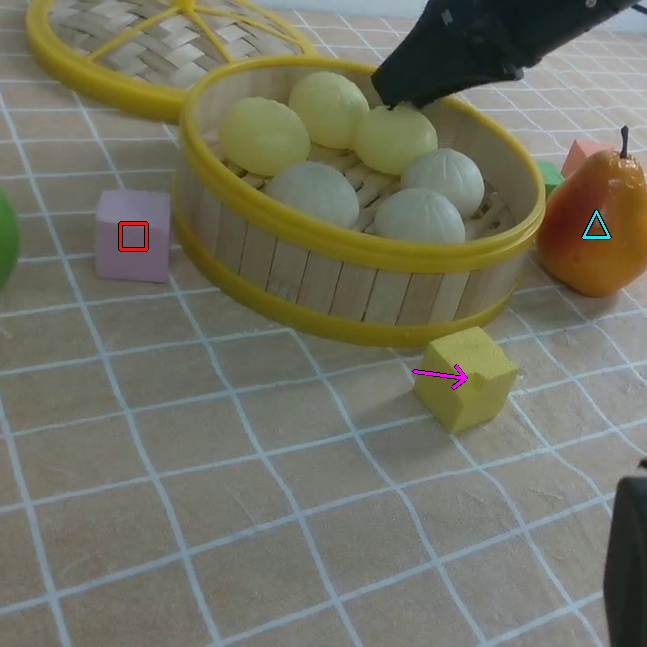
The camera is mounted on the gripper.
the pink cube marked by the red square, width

1.4 inches.

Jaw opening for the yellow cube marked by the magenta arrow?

1.9 inches.

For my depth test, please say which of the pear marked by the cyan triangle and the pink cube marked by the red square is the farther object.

The pear.

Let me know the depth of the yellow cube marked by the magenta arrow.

15.4 inches.

